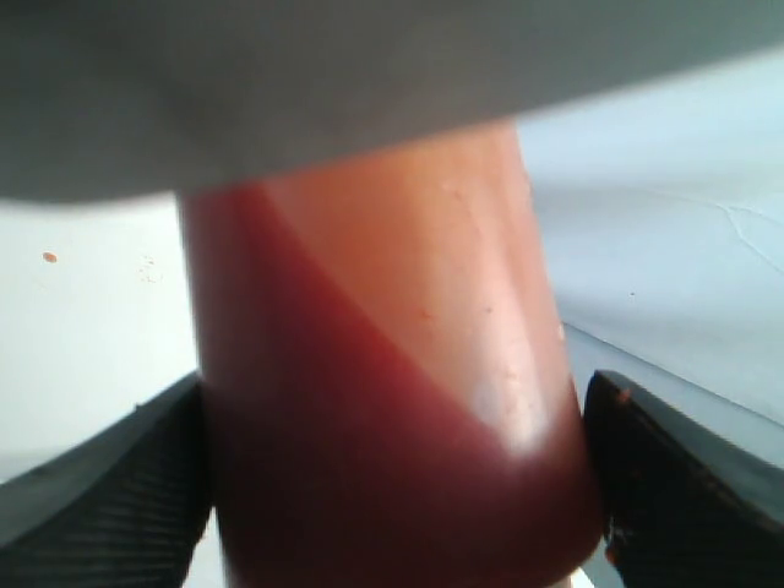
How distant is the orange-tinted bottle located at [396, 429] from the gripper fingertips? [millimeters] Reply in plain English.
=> I estimate 33 mm.
